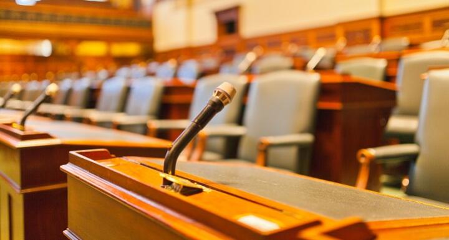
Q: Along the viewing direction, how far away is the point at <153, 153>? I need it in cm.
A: approximately 200.6cm
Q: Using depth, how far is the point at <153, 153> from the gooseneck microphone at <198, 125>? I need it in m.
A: approximately 0.587m
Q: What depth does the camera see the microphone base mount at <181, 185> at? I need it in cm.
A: approximately 136.3cm
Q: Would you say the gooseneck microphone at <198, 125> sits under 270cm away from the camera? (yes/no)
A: yes
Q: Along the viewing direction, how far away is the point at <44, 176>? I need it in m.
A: approximately 1.832m
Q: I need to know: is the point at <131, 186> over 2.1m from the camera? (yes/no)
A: no
